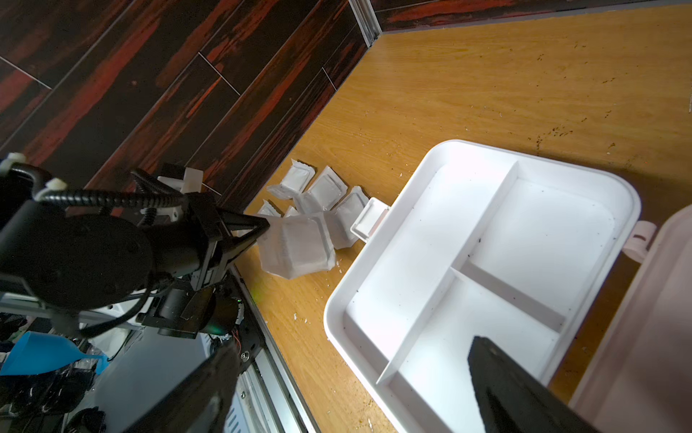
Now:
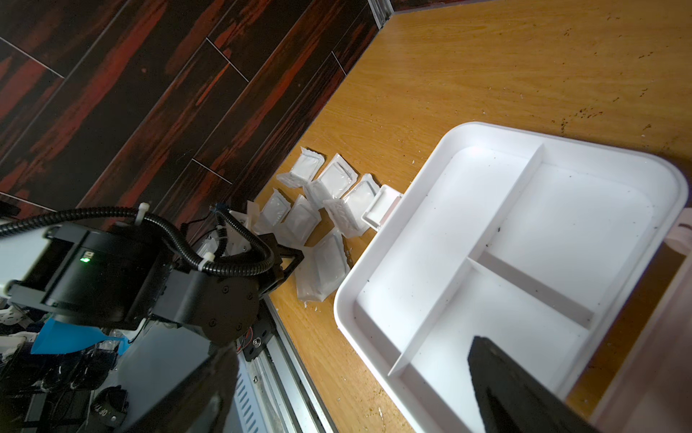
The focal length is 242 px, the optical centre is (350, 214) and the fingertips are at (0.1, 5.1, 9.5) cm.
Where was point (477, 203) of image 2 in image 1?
[459, 215]
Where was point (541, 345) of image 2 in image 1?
[519, 349]
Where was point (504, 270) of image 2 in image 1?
[484, 279]
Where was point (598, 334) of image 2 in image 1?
[568, 337]
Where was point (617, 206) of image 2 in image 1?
[583, 218]
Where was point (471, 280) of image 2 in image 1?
[455, 289]
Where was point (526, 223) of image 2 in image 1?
[504, 234]
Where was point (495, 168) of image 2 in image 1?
[475, 183]
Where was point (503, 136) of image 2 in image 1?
[482, 153]
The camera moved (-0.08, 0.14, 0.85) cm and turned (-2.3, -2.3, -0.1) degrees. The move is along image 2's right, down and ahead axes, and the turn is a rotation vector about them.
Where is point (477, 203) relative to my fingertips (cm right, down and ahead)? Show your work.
In image 1: (459, 215)
Lens distortion: small
Corrected for the turn = (459, 215) rotated by (2.3, 2.3, 0.1) degrees = (471, 205)
Shift in x = 471 − 477 = -6 px, too small to triangulate
Estimated depth ≈ 21.2 cm
Right of the camera = (x − centre x) × depth / focal length = (477 − 350) × 21.2 / 242 = 11.1 cm
Down from the camera = (y − centre y) × depth / focal length = (203 − 214) × 21.2 / 242 = -1.0 cm
Offset = (right, down, depth) − fingertips = (11.1, -1.0, 21.2) − (0.1, 5.1, 9.5) = (11.0, -6.1, 11.7) cm
Would the fingertips close on that exact spot? no
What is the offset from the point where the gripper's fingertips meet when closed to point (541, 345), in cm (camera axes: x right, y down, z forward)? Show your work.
In image 1: (519, 349)
Lens distortion: small
Corrected for the turn = (519, 349) rotated by (2.3, 2.3, 0.1) degrees = (530, 341)
Shift in x = 530 − 541 = -11 px
Pixels from centre = 530 − 350 = 180 px
Depth = (focal length × move right − pixels from centre × move ahead) / shift = (242 × (-0.08) − 180 × 0.85) / (-11) = (-19.36 − 153) / (-11) = -172.36 / (-11) = 15.7 cm
Right of the camera ≈ 12.4 cm
Down from the camera ≈ 7.8 cm
Offset = (right, down, depth) − fingertips = (12.4, 7.8, 15.7) − (0.1, 5.1, 9.5) = (12.3, 2.7, 6.2) cm
Would the fingertips close on that exact spot? no
